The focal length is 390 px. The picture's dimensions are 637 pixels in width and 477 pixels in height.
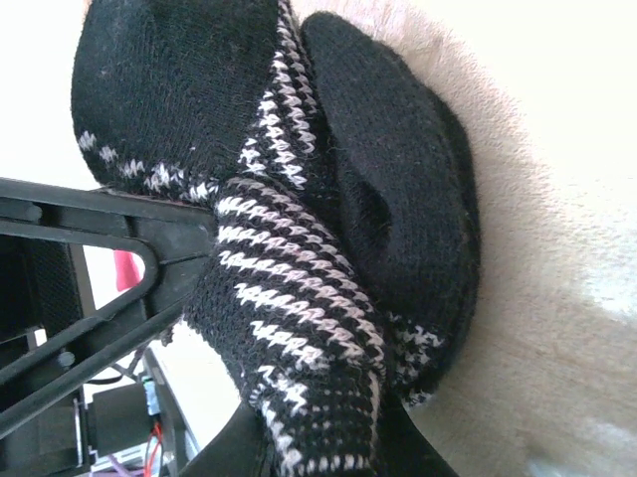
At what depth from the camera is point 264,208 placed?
0.070 meters

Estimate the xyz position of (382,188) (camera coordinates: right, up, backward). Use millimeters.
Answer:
(12, 8, -69)

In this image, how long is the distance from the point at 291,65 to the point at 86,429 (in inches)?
17.07

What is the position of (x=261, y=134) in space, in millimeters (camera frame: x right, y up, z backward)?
(-10, 19, -74)

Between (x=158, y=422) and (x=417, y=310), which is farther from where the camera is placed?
(x=158, y=422)

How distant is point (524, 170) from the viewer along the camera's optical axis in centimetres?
6.2

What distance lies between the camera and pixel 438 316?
0.067 m

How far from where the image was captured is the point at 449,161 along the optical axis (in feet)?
0.212

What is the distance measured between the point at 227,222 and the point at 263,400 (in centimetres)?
3.2

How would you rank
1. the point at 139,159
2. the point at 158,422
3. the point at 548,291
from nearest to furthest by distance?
the point at 548,291 → the point at 139,159 → the point at 158,422

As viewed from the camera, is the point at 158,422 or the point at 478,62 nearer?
the point at 478,62

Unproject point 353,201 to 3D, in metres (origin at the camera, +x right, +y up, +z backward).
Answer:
(0.007, 0.007, -0.076)

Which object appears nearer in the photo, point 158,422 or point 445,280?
point 445,280

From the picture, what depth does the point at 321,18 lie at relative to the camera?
0.077 m

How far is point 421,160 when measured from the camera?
65 mm

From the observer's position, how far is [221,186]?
78mm

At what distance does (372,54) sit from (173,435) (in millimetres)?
366

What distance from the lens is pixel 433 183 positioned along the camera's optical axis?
65 mm

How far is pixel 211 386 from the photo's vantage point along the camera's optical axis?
0.246 meters

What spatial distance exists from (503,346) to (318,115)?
0.054 metres

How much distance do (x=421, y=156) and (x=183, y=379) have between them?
0.315m

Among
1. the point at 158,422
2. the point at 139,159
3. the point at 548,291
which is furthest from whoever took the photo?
the point at 158,422
